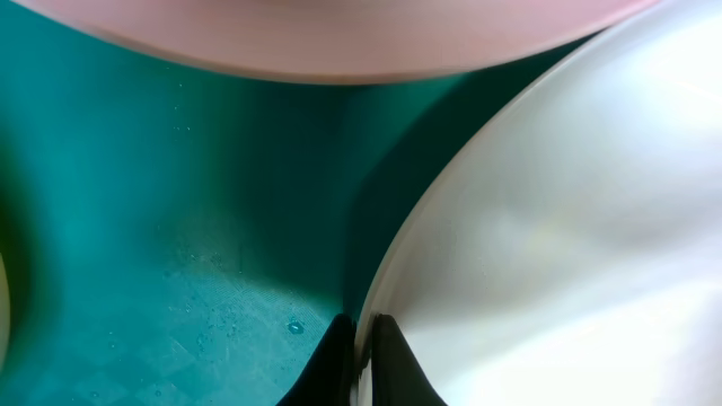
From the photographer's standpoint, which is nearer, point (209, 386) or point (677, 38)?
point (677, 38)

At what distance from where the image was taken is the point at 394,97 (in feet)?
0.260

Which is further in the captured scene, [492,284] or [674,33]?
[492,284]

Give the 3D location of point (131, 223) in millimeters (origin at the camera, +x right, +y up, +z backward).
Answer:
(-55, -5, -86)

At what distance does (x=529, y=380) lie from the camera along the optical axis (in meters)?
0.113

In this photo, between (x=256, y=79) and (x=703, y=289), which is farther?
(x=703, y=289)

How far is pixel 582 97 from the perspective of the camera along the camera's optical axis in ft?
0.260

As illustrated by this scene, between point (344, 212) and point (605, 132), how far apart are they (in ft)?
0.207

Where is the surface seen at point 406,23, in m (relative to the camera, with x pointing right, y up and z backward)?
(0.008, 0.034, -0.069)

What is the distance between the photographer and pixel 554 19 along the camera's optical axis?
71 mm

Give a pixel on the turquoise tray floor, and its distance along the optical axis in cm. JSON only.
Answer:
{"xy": [204, 294], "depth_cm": 9.5}

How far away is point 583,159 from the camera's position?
0.086m

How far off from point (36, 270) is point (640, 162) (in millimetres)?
149

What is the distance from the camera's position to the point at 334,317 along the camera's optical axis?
100 mm

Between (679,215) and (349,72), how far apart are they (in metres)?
0.092

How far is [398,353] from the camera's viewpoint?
0.236 feet

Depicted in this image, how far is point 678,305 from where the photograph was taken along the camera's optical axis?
0.105 metres

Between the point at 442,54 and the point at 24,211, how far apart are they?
99 millimetres
